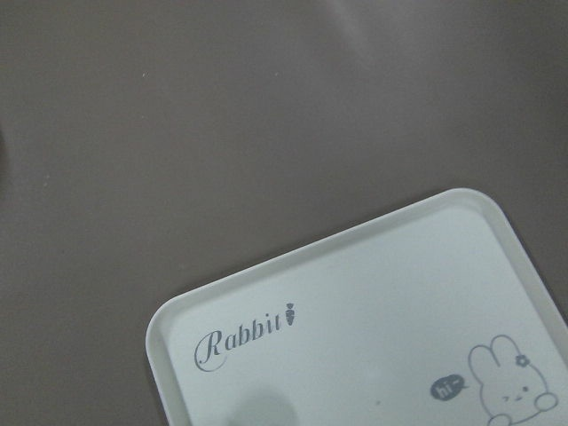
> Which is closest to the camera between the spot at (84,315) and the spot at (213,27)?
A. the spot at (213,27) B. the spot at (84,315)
B
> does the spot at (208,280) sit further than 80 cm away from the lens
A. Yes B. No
B
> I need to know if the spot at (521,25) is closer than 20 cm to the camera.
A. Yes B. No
B
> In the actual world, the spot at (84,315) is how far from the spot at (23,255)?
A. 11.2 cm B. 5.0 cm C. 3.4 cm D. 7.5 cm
D
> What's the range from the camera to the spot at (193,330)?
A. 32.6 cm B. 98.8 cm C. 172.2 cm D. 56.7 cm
A
